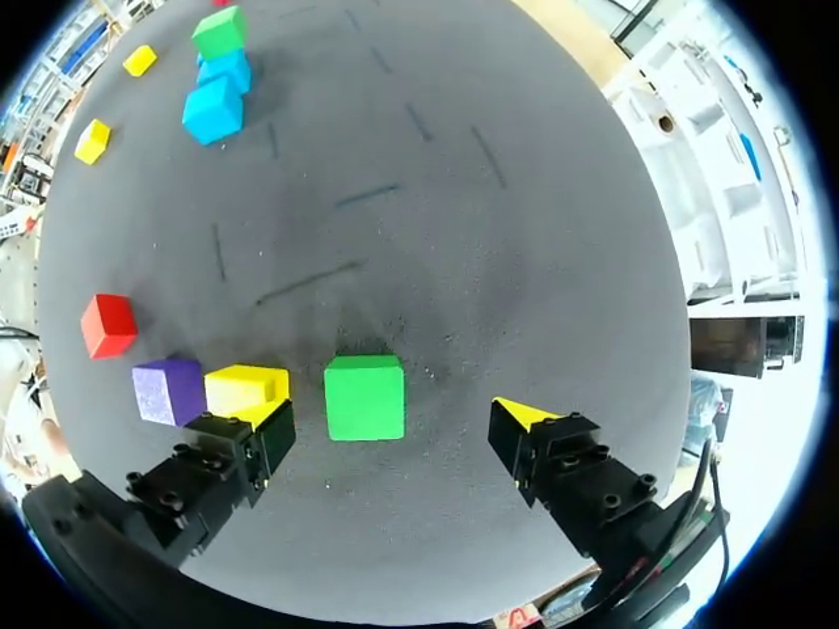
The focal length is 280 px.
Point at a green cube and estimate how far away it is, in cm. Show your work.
Location: (365, 385)
Edges: (325, 397), (404, 397)
Span in the image = 404 - 325 = 79 px
Physical span ≈ 2.9 cm
Depth = focal length × physical span / span in the image = 280 × 2.9 / 79 = 10.3 cm
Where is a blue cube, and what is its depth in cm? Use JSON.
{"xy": [214, 110], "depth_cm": 10.1}
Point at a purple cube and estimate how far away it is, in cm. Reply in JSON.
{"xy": [176, 376], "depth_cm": 10.0}
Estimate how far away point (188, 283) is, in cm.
12.2
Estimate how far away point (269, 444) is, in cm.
8.1
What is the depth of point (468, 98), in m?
0.139
